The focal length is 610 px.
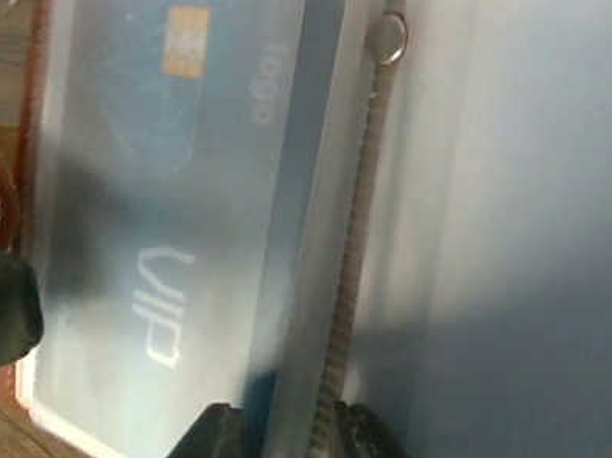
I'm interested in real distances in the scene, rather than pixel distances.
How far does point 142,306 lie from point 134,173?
2.4cm

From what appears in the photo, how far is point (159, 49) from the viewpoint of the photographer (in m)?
0.10

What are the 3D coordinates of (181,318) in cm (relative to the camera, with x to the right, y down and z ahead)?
(-2.1, 1.5, 10.4)

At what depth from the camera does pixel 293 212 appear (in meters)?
0.09

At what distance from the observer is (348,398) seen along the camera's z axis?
9.8 centimetres

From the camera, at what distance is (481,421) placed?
0.09m

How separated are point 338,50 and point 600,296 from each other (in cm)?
4.7

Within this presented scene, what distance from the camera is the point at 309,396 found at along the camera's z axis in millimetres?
97

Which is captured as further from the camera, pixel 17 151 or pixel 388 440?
pixel 17 151

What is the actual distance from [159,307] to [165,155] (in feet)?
0.09

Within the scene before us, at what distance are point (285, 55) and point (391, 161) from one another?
0.02 metres

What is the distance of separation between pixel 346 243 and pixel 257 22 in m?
0.04

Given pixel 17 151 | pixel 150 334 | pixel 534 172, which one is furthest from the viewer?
pixel 17 151

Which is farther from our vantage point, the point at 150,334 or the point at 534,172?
the point at 150,334

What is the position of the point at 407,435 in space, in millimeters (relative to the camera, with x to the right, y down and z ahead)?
(15, 31, 92)

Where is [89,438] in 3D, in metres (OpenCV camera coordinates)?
(-0.044, 0.042, 0.120)

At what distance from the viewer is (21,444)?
16.5cm

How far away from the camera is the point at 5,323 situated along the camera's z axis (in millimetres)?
97

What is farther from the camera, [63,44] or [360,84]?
[63,44]

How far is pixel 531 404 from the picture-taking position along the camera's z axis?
3.26 inches

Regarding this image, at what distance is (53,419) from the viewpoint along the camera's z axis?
0.416 ft

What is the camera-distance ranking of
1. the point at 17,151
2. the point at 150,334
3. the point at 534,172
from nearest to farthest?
the point at 534,172 → the point at 150,334 → the point at 17,151

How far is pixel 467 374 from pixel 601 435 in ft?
0.06
